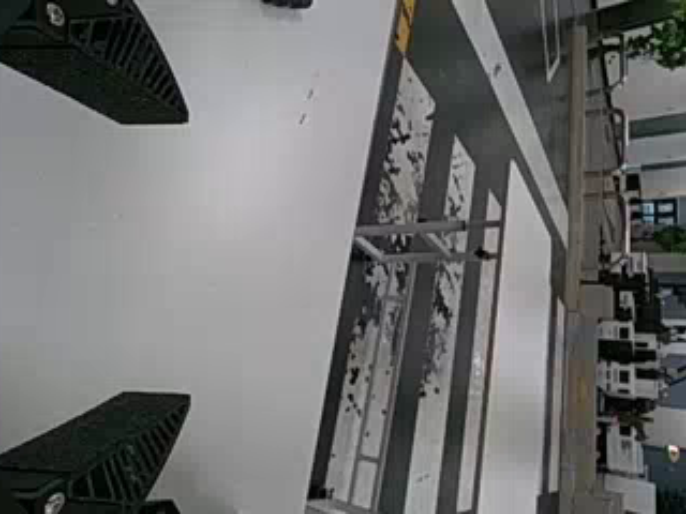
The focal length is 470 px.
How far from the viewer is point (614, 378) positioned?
7.771 m

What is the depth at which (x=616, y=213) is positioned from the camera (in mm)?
8040

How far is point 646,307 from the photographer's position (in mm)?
8379

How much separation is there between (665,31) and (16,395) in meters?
9.147

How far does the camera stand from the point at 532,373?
1.426 metres

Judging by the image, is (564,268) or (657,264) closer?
(564,268)

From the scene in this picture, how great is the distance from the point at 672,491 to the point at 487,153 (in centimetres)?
998.8

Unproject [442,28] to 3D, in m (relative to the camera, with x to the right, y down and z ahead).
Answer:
(0.612, -1.402, 2.816)

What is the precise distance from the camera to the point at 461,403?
2.977 metres

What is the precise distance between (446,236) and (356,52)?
223.9 centimetres

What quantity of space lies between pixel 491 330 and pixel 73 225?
0.991m

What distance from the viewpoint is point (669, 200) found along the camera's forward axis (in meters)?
9.844

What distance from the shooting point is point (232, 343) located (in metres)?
0.452

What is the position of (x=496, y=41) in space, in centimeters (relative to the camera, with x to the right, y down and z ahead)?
(125.6, -176.8, 374.3)

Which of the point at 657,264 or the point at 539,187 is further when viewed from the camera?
the point at 657,264

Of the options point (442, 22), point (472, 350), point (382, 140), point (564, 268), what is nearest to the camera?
point (382, 140)

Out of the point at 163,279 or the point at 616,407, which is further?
the point at 616,407

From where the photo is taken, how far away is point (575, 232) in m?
6.121

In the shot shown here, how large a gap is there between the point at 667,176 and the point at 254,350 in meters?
11.989

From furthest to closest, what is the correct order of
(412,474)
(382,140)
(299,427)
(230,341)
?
(412,474) > (382,140) > (299,427) > (230,341)

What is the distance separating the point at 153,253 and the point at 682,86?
11.247 metres

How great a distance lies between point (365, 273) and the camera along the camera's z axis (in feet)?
6.692

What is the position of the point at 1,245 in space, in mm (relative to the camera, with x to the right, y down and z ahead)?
(-216, -7, 300)
